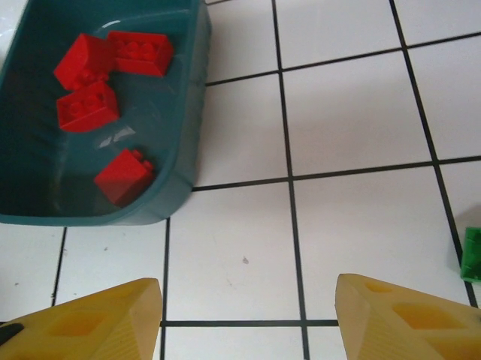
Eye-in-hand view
Which way must the green lego at (471, 254) move to reach the red lego at (144, 54), left or right?
=> left
Tell me whether the red lego at (144, 54) has to head closer to the camera or farther from the camera to reach the green lego at (471, 254).
=> closer
Assuming the red lego at (144, 54) stays put, should the green lego at (471, 254) be carried down or up in the picture to reach it?
=> up
